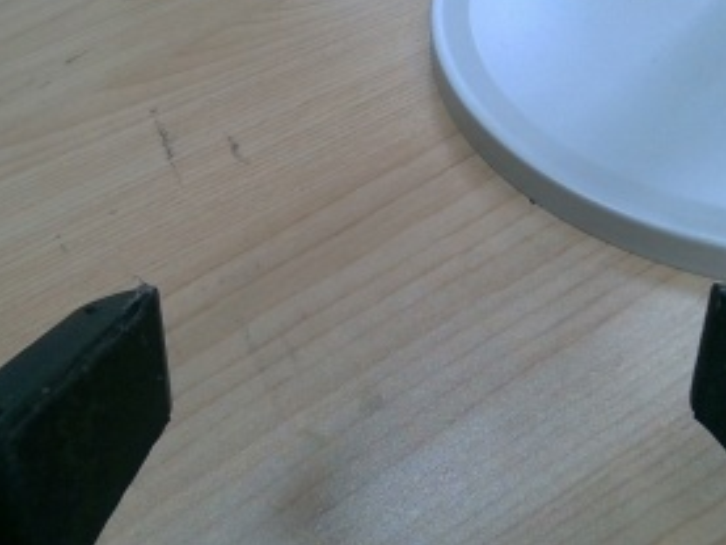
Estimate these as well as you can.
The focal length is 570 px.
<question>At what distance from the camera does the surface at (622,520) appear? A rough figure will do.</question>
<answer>about 0.12 meters</answer>
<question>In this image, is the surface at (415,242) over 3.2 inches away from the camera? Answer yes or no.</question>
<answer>yes</answer>
